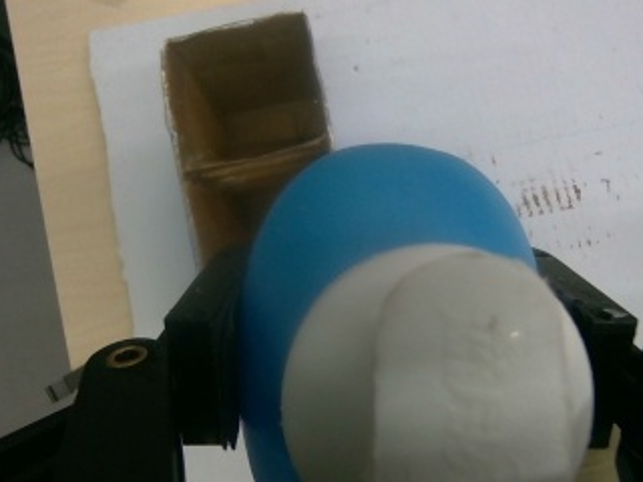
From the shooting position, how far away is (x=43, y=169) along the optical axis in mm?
492

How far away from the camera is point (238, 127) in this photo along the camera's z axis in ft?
1.501

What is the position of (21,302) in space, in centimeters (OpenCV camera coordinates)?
(-79.2, 16.2, 117.0)

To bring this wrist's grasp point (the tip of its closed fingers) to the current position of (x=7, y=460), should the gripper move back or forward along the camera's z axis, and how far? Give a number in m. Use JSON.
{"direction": "back", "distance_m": 0.049}

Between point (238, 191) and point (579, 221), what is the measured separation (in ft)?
1.158

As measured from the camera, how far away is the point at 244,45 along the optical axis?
1.071 feet

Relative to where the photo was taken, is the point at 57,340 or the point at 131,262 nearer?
the point at 131,262

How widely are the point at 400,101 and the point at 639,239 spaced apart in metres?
0.293

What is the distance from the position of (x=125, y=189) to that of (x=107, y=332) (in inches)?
6.16

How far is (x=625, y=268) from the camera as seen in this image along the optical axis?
44.8 centimetres

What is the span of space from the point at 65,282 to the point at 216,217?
0.253 m

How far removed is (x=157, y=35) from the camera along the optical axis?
1.565 feet

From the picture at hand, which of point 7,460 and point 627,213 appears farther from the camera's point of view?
point 627,213

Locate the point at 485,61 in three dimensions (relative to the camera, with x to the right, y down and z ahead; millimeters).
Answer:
(175, -192, 458)

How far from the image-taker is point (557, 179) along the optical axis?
0.452 meters

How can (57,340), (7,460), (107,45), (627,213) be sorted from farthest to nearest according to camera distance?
1. (57,340)
2. (107,45)
3. (627,213)
4. (7,460)

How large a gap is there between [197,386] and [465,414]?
0.046m

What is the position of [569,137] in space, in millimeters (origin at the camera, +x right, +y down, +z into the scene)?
(264, -110, 453)

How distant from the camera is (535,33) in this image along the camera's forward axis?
457 mm

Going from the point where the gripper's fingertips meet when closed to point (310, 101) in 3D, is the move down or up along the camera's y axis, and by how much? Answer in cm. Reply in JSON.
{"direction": "up", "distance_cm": 15.3}

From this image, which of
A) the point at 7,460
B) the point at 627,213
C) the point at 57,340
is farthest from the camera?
the point at 57,340

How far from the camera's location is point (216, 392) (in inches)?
2.97

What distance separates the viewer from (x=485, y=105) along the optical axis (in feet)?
1.497

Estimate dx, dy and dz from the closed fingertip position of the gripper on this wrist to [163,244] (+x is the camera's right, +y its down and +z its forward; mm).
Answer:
(-181, -4, 356)

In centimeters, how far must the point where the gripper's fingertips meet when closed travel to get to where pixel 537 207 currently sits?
40.3

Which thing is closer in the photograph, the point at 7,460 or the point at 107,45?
the point at 7,460

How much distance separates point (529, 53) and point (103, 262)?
0.512 m
